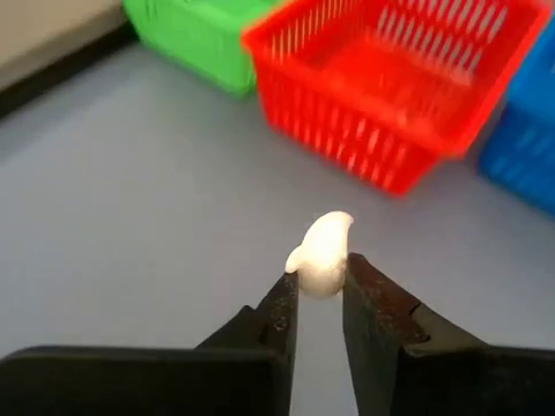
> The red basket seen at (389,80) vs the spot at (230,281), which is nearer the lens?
The spot at (230,281)
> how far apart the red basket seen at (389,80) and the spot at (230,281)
About 17 cm
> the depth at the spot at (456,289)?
About 18 cm
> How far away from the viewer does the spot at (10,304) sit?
About 16 cm
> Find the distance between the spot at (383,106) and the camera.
About 24 cm
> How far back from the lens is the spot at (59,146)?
About 20 cm
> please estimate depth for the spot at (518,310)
About 17 cm
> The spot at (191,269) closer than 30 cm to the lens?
Yes
